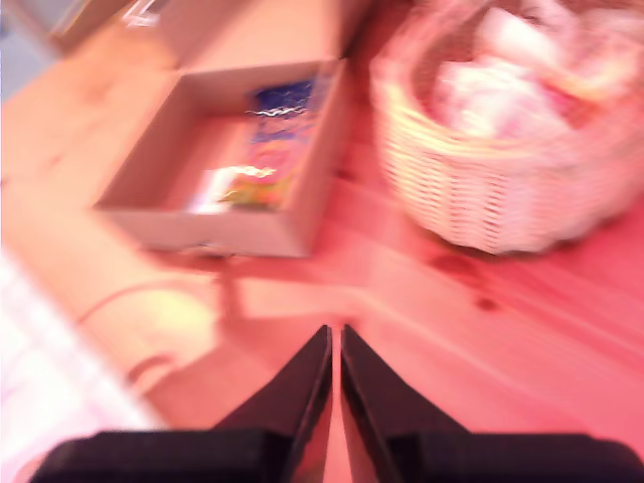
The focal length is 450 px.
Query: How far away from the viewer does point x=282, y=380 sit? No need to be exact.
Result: Roughly 96 millimeters.
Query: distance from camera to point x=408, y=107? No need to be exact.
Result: Roughly 314 millimeters.
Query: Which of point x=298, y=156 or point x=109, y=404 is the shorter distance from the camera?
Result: Point x=109, y=404.
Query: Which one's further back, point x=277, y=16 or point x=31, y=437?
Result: Point x=277, y=16.
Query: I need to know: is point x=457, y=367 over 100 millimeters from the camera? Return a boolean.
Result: True
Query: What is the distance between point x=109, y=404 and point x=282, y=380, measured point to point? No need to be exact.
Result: Roughly 347 millimeters.
